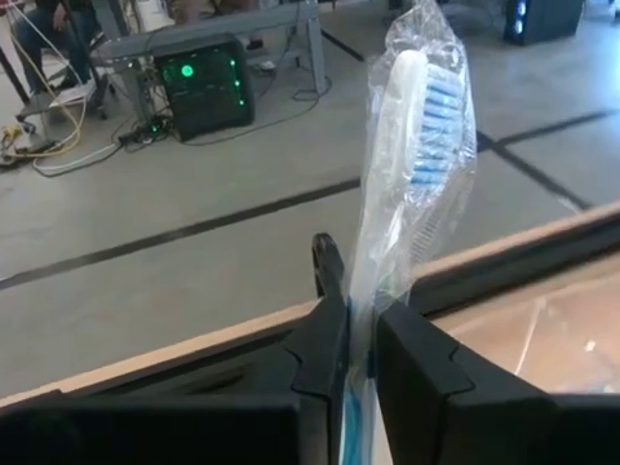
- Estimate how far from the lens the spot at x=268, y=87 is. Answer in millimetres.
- 3220 millimetres
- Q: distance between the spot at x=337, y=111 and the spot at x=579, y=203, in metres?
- 1.529 metres
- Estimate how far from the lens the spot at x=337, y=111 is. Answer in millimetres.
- 2701 millimetres
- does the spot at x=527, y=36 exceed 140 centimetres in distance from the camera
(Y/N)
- Y
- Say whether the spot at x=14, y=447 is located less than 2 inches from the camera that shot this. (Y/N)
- Y
